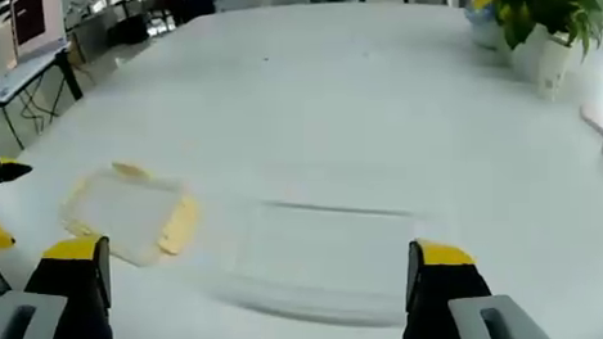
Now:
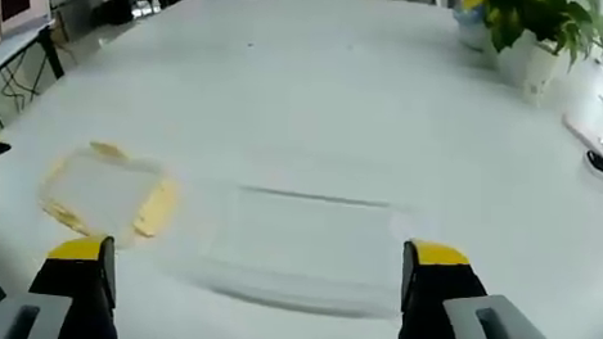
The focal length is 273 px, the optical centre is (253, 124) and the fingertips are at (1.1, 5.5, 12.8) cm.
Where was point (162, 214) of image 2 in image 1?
[184, 231]
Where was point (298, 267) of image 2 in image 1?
[316, 279]
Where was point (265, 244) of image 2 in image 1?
[284, 258]
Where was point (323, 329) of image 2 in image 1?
out of view
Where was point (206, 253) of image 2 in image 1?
[227, 269]
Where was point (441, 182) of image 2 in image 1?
[458, 186]
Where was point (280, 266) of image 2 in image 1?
[299, 279]
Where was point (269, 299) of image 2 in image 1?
[288, 312]
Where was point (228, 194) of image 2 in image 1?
[247, 210]
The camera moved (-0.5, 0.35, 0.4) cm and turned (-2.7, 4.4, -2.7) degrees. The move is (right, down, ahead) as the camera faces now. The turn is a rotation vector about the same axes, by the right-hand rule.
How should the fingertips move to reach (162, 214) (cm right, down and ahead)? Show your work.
Same point in image 1: (184, 231)
Lens distortion: small
Corrected for the turn = (184, 231) rotated by (2.7, -4.4, 2.7) degrees = (158, 215)
Parallax in x = 158 - 162 = -4 px, too small to triangulate
Depth ~ 25.1 cm
Right of the camera ~ -9.1 cm
Down from the camera ~ 9.0 cm
From the fingertips = (right, down, depth) - fingertips = (-9.1, 9.0, 25.1) - (1.1, 5.5, 12.8) = (-10.2, 3.5, 12.3) cm
Is that point where the fingertips would close? no
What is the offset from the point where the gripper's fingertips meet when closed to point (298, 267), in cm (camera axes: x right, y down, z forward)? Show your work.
Same point in image 1: (316, 279)
Lens distortion: too large to triangulate
Depth ~ 19.7 cm
Right of the camera ~ 3.6 cm
Down from the camera ~ 11.6 cm
From the fingertips = (right, down, depth) - fingertips = (3.6, 11.6, 19.7) - (1.1, 5.5, 12.8) = (2.5, 6.1, 6.9) cm
Is that point where the fingertips would close? no
